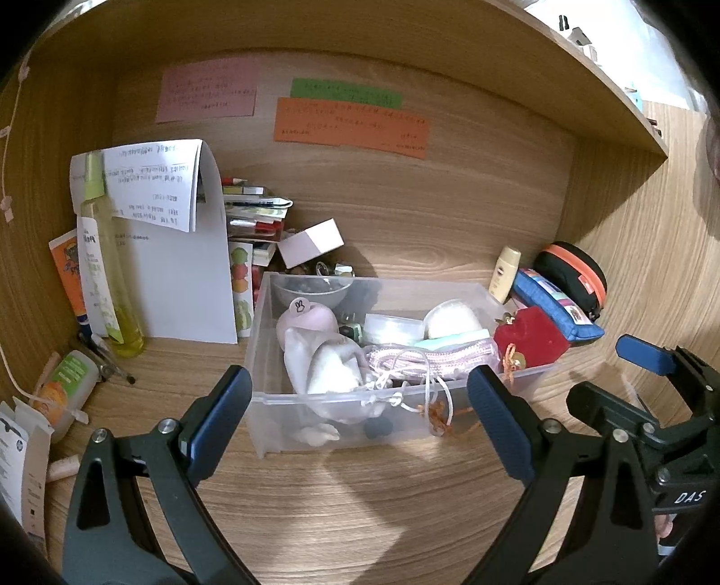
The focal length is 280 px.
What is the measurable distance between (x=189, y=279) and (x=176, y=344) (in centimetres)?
8.4

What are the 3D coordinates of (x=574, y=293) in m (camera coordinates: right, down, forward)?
(0.337, 0.004, 0.339)

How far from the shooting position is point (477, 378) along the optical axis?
10.1cm

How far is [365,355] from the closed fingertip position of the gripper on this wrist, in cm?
8.2

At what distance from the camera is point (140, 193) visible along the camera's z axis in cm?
16.4

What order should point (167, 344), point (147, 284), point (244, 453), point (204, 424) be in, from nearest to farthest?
1. point (204, 424)
2. point (244, 453)
3. point (147, 284)
4. point (167, 344)

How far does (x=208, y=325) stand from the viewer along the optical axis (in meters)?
0.266

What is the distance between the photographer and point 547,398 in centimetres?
24.8

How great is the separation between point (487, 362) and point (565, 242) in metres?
0.367

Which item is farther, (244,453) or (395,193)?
(395,193)

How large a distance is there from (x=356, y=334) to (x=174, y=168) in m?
0.235

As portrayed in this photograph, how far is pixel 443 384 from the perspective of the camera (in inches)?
6.49

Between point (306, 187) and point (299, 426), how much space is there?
28.9 cm

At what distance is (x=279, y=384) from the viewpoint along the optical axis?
9.37 inches

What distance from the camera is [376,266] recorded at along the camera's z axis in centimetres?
41.4

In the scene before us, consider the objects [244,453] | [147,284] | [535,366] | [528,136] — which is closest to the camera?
[244,453]

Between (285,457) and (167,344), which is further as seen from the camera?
(167,344)

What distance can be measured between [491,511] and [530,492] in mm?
166

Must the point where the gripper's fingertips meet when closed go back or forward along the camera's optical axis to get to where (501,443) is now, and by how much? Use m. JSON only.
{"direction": "back", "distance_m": 0.057}

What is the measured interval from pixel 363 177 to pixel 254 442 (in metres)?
0.327

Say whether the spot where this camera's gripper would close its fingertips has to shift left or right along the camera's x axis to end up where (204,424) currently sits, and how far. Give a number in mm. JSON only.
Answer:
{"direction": "left", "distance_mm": 47}

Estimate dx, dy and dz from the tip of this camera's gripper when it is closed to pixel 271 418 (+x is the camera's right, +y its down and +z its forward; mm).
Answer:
(-53, 42, 17)

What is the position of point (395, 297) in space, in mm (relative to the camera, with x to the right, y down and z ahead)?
(40, 7, 312)

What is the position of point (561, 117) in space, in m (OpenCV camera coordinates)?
(0.330, -0.284, 0.293)

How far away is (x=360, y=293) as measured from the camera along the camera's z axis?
302 millimetres

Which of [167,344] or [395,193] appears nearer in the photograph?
[167,344]

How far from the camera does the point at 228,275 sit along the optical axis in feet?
0.804
